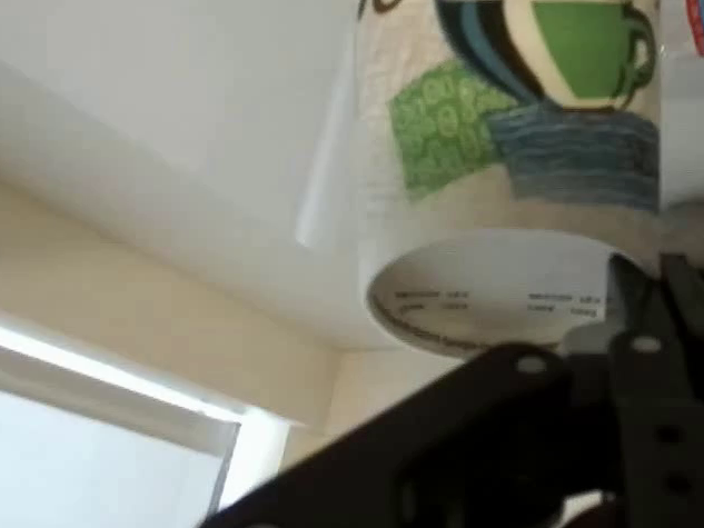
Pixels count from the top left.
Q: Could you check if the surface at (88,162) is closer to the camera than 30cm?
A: No
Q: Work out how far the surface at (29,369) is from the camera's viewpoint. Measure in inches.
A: Approximately 33.2in
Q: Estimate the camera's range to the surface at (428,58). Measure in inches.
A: Approximately 6.0in
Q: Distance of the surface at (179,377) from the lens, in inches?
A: Approximately 34.1in
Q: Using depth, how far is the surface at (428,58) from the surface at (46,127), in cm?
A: Approximately 54.5cm
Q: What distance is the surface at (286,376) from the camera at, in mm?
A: Approximately 966mm
